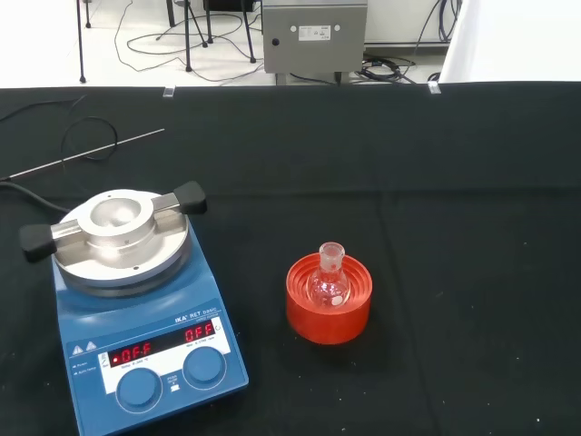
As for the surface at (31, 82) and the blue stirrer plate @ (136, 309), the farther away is the surface at (31, 82).
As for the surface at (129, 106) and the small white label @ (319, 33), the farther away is the small white label @ (319, 33).
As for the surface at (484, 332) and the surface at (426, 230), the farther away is the surface at (426, 230).
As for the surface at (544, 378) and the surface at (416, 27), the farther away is the surface at (416, 27).
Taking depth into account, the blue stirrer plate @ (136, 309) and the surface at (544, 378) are 425 millimetres apart.
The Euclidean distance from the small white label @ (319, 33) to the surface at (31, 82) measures 1366 millimetres.
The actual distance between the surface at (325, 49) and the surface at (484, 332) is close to 1911 millimetres.
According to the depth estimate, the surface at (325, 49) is 2334 millimetres from the camera.
